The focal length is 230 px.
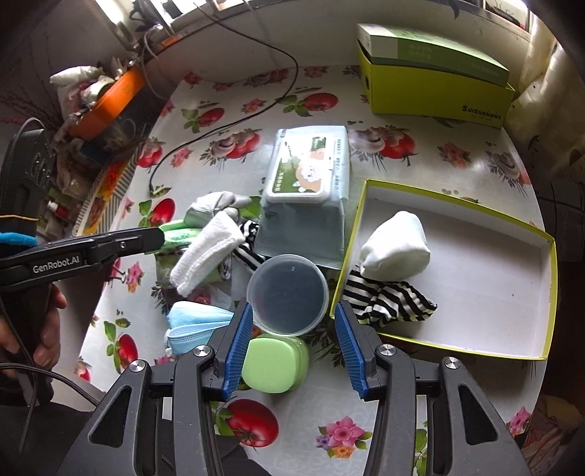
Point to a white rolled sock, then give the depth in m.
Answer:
[395,249], 0.163 m

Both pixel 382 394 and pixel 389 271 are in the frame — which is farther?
pixel 389 271

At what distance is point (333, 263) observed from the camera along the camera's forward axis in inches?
8.48

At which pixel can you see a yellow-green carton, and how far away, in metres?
(439,95), 0.236 metres

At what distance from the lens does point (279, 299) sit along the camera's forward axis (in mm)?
188

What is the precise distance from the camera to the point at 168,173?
39.1 centimetres

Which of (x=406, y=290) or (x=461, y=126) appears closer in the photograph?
(x=406, y=290)

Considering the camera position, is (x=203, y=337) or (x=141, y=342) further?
(x=141, y=342)

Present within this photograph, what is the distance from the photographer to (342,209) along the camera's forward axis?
0.203m

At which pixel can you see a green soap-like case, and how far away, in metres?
(274, 363), 0.165 metres

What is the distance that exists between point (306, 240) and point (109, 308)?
1.327 ft

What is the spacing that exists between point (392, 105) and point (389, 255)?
0.282 m

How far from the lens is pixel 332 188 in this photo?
0.668 ft

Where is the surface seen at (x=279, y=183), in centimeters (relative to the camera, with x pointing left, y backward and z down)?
(1.2, -21.6, -6.4)

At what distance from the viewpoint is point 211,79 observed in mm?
447

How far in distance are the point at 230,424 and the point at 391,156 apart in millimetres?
407

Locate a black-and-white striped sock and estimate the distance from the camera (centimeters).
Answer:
(388, 297), 17.8 centimeters

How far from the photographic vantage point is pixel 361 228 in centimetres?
24.6

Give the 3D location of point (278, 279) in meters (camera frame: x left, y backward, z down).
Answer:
(0.012, -0.193, 0.026)

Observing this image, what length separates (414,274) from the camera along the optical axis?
0.180m

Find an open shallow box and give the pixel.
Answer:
(494, 293)

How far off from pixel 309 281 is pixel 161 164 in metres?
0.430
